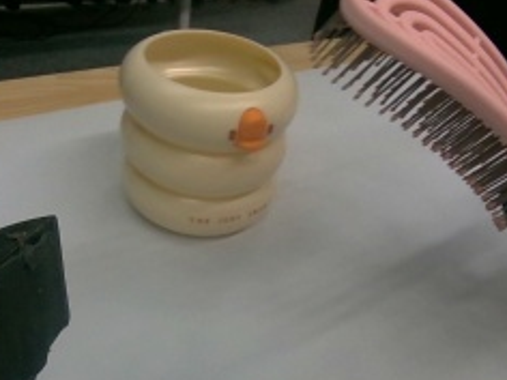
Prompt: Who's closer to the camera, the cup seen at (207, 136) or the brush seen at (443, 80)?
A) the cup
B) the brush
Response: B

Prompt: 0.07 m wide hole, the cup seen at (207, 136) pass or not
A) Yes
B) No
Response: B

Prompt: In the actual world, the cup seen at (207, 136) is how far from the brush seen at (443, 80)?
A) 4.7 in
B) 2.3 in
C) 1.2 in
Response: A

